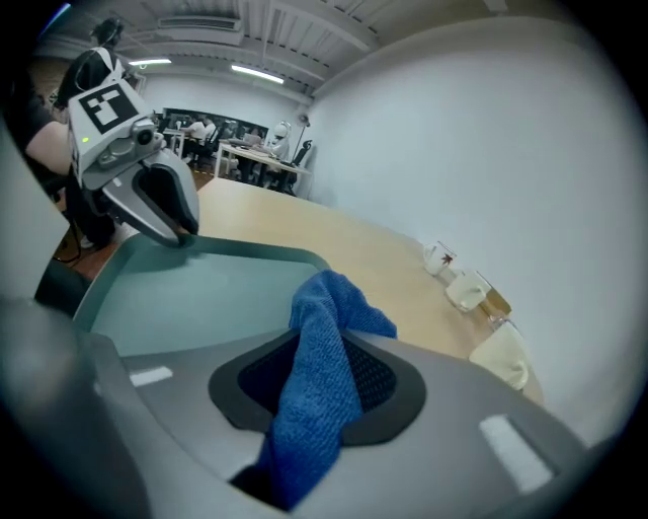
Operator: How far are the spot at pixel (x=405, y=170) and the spot at pixel (x=397, y=205) from each other? In cm, please. No need to be exact. Digits only.
Robot: 26
Operator: Give a pixel on the tray, and its distance along the optical axis in cm. If it isn't there, say "none".
Robot: (x=192, y=295), 11 cm
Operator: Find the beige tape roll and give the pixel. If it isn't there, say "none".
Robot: none
Operator: So how far is the spot at pixel (x=192, y=265) from the spot at pixel (x=402, y=219)? In cm, please. No need to be exact. Digits only.
Robot: 108
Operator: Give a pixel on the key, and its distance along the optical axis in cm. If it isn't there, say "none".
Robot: none
Operator: Identify the one closer to the camera: the spot at pixel (x=218, y=319) or the cloth. If it isn't there, say "none".
Robot: cloth
